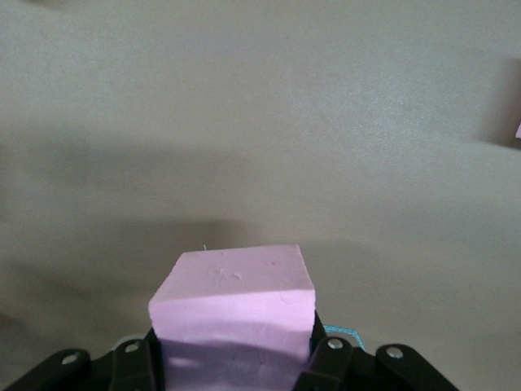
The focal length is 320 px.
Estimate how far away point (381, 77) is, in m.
0.23
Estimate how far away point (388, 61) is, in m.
0.23
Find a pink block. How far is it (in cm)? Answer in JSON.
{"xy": [232, 311], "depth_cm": 11.8}
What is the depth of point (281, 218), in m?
0.25
